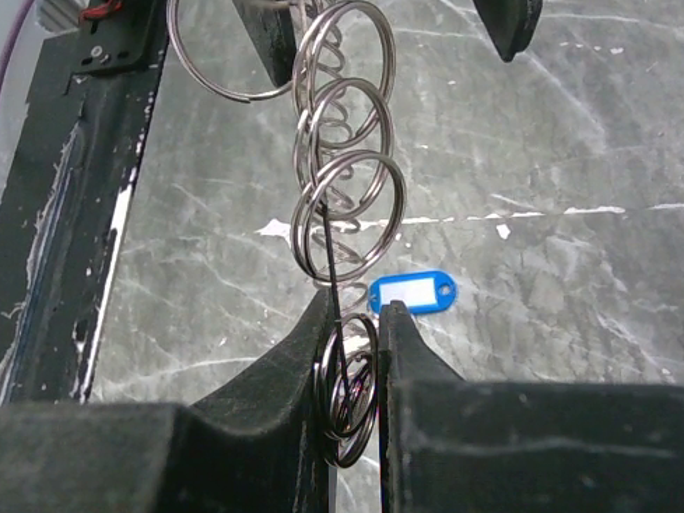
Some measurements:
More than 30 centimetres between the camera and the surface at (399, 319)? no
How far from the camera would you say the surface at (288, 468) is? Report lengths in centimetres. 6.5 centimetres
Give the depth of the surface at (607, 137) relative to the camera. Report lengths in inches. 11.5 inches
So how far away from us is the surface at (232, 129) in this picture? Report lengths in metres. 0.388 metres
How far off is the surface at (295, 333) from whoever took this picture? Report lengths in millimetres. 115 millimetres
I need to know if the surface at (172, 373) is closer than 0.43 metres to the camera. yes
